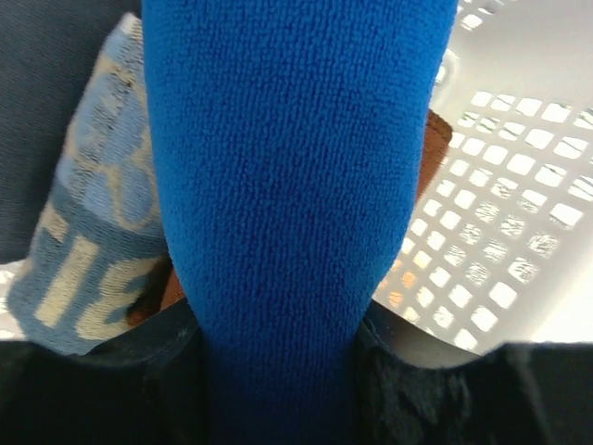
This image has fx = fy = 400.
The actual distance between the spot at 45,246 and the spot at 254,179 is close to 4 inches.
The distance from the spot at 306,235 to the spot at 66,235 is 4 inches.
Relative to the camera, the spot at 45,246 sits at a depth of 6 inches.
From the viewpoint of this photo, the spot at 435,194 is 8 inches away.
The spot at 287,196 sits 3 inches from the camera.
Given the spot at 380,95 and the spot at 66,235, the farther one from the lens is the spot at 66,235.
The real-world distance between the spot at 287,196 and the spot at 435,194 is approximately 6 inches.
